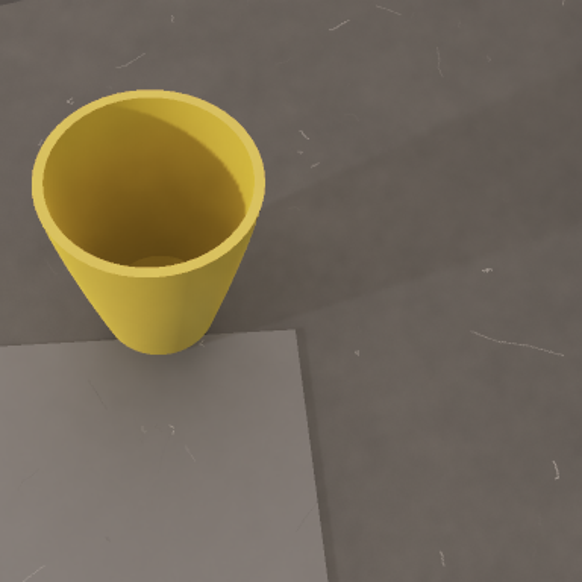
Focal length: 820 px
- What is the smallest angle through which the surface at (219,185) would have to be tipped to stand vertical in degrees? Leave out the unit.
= 9
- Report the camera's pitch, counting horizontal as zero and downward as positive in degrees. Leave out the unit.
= 60
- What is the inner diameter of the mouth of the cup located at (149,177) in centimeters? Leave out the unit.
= 8.1
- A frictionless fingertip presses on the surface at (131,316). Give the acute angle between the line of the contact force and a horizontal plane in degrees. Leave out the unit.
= 10
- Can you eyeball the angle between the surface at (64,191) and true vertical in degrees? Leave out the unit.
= 8
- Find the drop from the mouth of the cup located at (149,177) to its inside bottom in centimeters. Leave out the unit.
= 9.8
